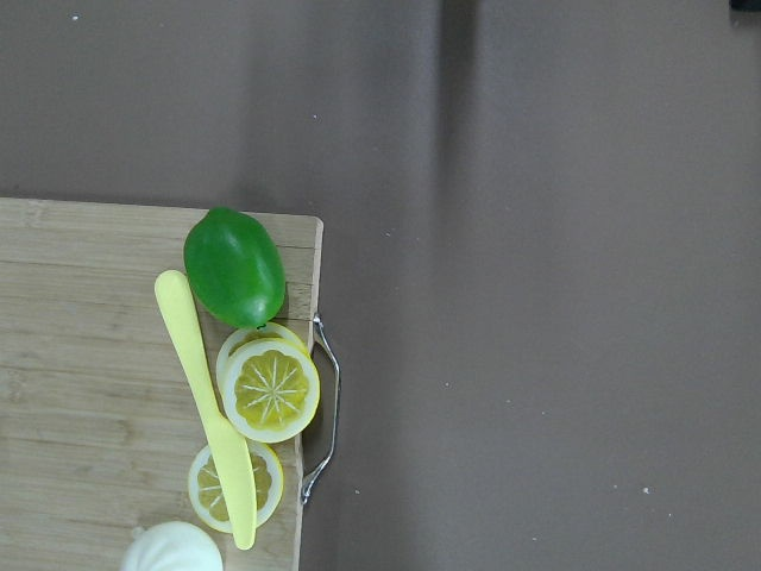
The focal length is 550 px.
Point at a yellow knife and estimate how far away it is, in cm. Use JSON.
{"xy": [207, 403], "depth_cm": 33.1}
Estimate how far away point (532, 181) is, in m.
0.35
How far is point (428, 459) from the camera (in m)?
0.34
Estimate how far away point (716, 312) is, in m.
0.34
